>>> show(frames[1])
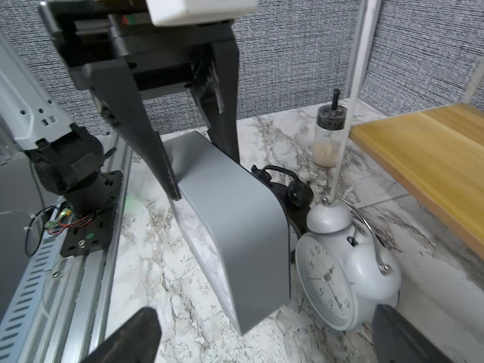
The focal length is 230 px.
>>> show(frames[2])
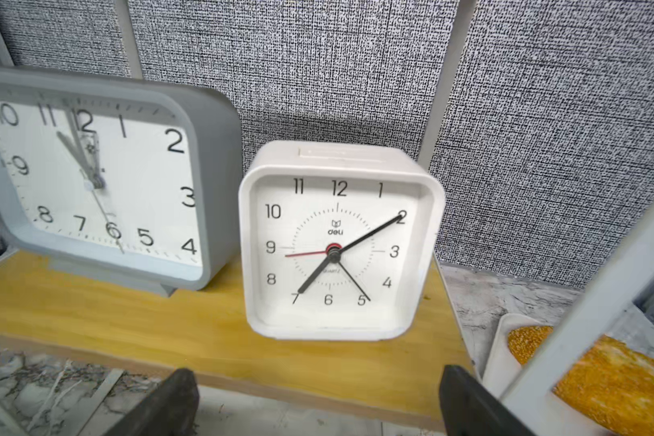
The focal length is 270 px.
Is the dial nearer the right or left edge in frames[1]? right
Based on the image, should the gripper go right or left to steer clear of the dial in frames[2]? right
